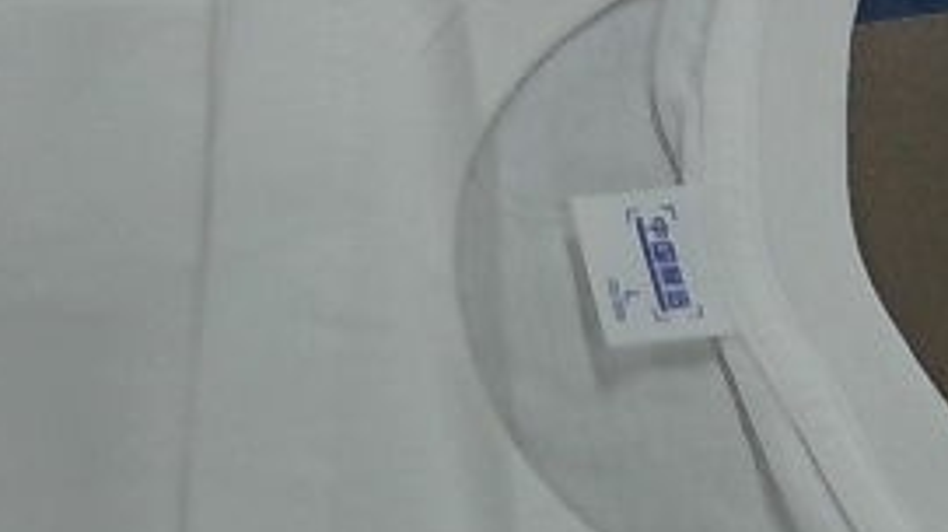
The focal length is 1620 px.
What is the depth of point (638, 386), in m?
0.279
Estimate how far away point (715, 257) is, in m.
0.291
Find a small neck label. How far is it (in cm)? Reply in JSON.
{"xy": [638, 239], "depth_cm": 29.2}
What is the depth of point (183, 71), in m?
0.308
